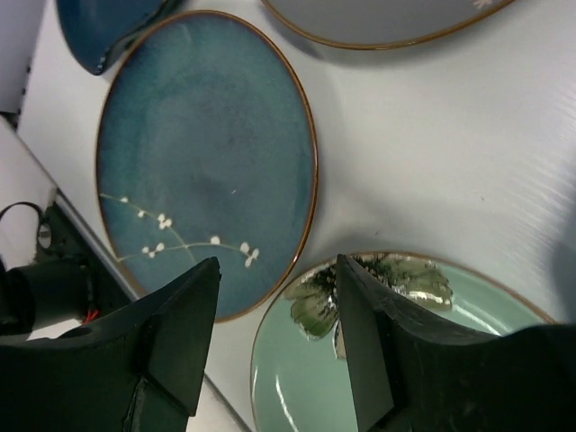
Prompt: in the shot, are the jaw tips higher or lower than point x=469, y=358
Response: higher

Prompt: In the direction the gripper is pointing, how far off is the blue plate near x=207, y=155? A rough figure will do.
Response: 13 cm

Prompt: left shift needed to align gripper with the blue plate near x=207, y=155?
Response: yes

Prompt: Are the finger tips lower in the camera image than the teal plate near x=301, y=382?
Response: no

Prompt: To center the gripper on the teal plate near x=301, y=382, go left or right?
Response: right

